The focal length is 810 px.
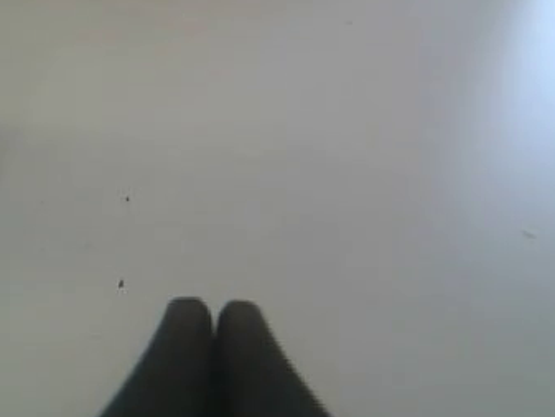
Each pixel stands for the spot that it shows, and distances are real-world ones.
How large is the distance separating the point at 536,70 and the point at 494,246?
20.7 cm

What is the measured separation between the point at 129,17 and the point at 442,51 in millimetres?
221

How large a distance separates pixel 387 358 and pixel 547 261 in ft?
0.365

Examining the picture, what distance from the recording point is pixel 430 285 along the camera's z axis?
0.380 meters

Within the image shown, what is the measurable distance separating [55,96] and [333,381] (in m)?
0.246

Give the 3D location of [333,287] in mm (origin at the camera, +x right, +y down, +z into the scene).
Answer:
(25, 35, 371)

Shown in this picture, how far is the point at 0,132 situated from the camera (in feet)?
1.416

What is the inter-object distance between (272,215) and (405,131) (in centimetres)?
12.2

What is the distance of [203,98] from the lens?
488 millimetres

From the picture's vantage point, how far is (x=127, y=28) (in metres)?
0.550

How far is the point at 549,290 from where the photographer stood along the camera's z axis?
0.389m

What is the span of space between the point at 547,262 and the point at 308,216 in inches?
4.51

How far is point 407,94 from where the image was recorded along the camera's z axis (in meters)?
0.521

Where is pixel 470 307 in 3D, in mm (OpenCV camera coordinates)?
(85, 43, 373)

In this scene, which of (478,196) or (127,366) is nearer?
(127,366)

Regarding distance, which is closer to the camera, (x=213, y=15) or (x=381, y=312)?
(x=381, y=312)

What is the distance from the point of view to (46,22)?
0.542 metres

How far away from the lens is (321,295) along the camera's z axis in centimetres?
36.6

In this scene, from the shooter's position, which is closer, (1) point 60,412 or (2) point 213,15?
(1) point 60,412

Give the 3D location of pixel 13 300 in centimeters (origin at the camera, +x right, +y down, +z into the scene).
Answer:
(-11.1, 3.9, 33.7)

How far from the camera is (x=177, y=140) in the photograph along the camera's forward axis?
0.448 m
